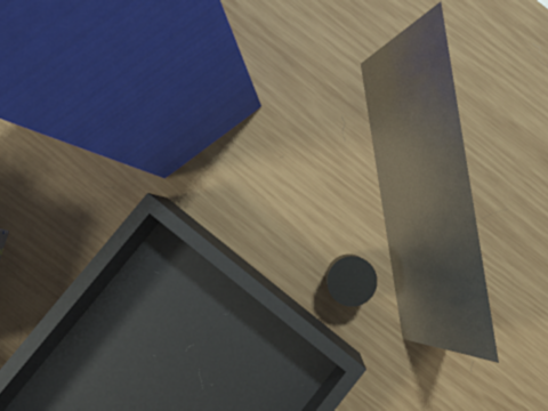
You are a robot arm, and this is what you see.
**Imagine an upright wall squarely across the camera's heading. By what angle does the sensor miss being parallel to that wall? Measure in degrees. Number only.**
85

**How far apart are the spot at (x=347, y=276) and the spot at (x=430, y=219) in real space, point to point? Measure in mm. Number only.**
40

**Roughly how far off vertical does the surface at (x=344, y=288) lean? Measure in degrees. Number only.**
90

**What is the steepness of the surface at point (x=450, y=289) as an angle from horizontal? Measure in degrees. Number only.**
70

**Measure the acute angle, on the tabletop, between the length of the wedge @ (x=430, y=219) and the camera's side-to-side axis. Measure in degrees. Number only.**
82

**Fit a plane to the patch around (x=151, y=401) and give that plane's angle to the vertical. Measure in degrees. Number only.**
90

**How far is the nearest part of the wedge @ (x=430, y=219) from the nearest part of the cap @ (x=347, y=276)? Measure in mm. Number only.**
9

